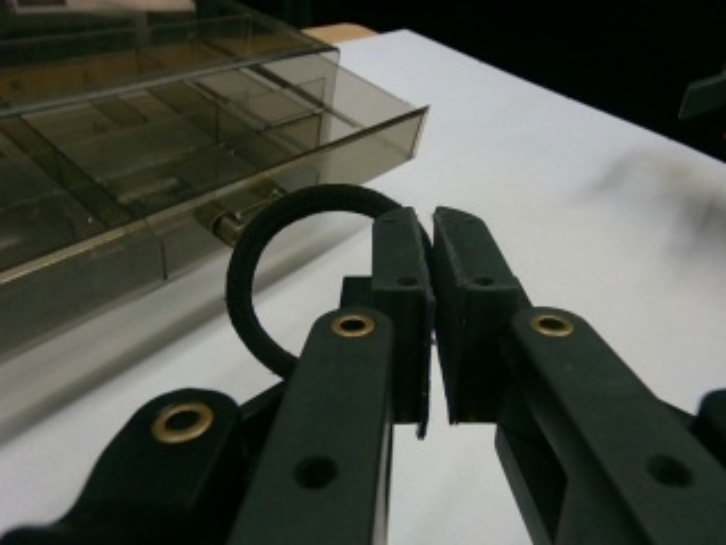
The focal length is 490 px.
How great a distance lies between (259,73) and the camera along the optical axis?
0.790 feet

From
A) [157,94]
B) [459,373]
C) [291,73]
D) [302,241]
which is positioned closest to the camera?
[459,373]

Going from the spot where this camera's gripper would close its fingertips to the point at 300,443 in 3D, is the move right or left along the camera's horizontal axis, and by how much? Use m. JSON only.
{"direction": "left", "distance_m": 0.023}

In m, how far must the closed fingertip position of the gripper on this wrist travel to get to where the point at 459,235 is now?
0.015

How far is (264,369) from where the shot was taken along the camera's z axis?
236 millimetres

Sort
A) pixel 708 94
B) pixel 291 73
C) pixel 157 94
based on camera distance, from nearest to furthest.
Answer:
pixel 157 94, pixel 291 73, pixel 708 94

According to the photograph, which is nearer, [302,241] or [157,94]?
[157,94]

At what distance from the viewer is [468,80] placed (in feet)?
1.901

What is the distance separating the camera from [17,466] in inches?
7.41

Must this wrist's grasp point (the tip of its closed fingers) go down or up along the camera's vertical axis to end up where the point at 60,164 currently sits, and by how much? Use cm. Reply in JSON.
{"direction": "up", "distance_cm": 4.2}

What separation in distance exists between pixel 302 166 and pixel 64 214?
0.306 feet

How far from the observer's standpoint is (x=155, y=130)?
216mm

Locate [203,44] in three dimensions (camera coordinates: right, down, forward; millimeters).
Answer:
(-99, -142, 311)

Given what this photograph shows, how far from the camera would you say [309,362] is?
0.068 meters

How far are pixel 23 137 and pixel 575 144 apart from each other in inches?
18.15

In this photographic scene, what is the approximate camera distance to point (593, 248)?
0.356m

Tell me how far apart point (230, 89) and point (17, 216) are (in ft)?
0.338

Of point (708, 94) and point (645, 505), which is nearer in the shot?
point (645, 505)

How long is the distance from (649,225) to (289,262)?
0.973 ft

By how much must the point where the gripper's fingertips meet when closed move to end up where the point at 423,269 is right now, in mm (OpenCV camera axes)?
(-5, -3, -21)

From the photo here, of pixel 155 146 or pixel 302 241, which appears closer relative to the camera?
pixel 155 146

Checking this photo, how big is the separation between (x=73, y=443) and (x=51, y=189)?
3.88 inches

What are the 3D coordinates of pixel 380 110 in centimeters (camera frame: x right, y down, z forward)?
(0.9, -8.6, 26.0)

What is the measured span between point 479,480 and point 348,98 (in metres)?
0.205

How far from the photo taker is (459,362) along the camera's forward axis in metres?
0.084

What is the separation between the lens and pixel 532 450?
0.243ft

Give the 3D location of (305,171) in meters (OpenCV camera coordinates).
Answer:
(-0.022, -0.040, 0.195)
